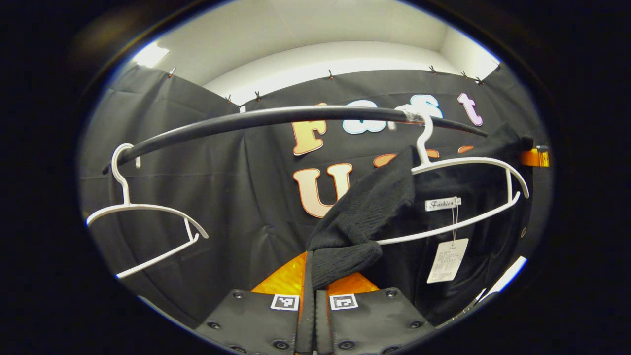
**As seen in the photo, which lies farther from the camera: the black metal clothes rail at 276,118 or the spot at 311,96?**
The spot at 311,96.

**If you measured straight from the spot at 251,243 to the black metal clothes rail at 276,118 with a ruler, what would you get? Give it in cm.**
About 94.6 cm.

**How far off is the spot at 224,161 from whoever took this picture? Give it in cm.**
About 83.4 cm.

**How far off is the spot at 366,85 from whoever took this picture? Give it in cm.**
About 80.6 cm.

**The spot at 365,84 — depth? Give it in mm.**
About 807 mm.

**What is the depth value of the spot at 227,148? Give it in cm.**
About 87.3 cm.

